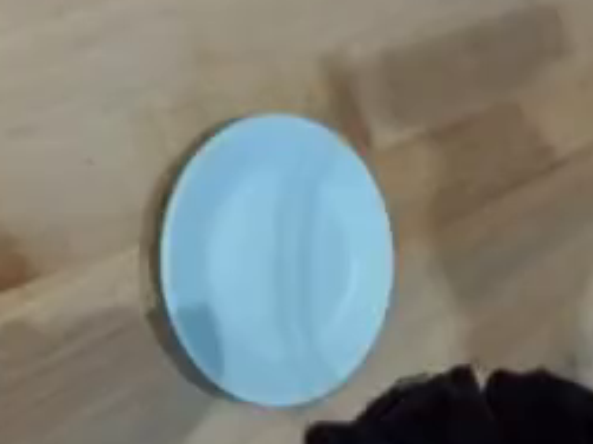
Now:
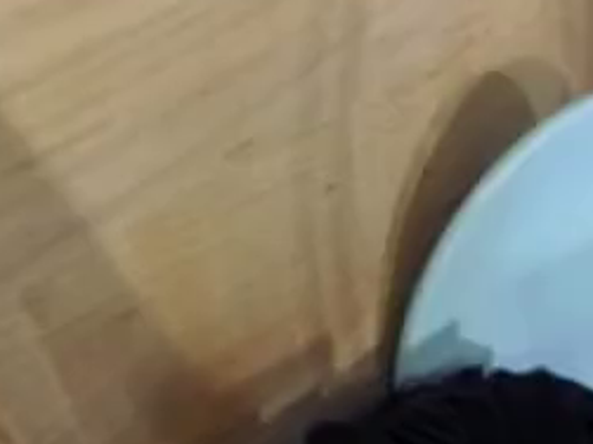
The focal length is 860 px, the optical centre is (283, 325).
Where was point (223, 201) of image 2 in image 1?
[7, 154]
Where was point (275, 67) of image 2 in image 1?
[39, 92]
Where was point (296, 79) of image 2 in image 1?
[56, 100]
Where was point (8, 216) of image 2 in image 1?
out of view
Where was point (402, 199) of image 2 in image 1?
[156, 179]
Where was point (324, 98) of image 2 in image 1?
[79, 112]
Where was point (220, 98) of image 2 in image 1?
[2, 103]
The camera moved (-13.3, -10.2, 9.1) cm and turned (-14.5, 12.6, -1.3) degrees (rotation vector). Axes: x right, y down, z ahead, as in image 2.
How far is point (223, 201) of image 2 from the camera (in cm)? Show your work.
In image 1: (7, 154)
Lens distortion: small
Without the rotation = (7, 154) rotated by (14.5, -12.6, 1.3) degrees = (-255, -135)
Parallax in x = -255 - 223 = -478 px
Pixels from centre = -255 - 283 = -538 px
Depth = (focal length * move right - pixels from centre * move ahead) / parallax = (860 * (-13.3) - (-538) * 9.1) / (-478) = (-11438 - (-4895.8)) / (-478) = -6542.2 / (-478) = 13.7 cm
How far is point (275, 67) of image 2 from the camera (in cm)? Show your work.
In image 1: (39, 92)
Lens distortion: small
Without the rotation = (39, 92) rotated by (14.5, -12.6, 1.3) degrees = (-219, -214)
Parallax in x = -219 - 275 = -494 px
Pixels from centre = -219 - 283 = -502 px
Depth = (focal length * move right - pixels from centre * move ahead) / parallax = (860 * (-13.3) - (-502) * 9.1) / (-494) = (-11438 - (-4568.2)) / (-494) = -6869.8 / (-494) = 13.9 cm
